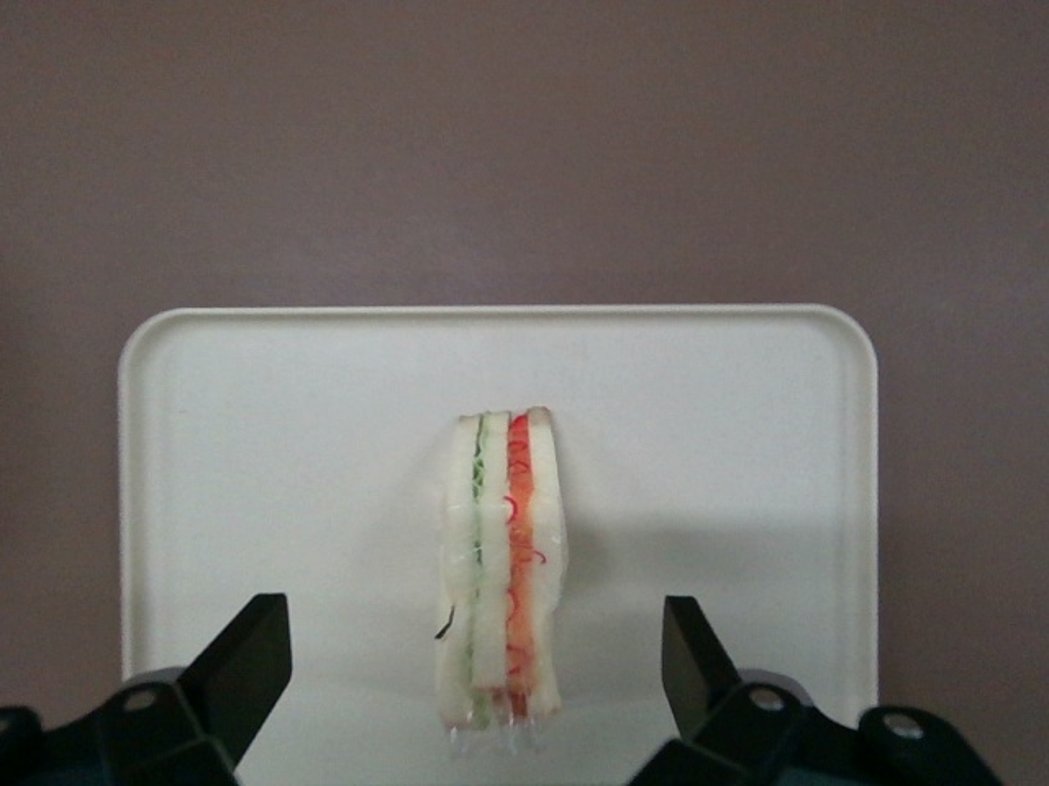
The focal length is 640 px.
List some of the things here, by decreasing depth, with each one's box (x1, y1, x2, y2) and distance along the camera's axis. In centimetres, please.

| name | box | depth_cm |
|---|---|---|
| white tray | [120, 306, 877, 786] | 32.5 |
| wrapped sandwich | [436, 408, 567, 732] | 23.8 |

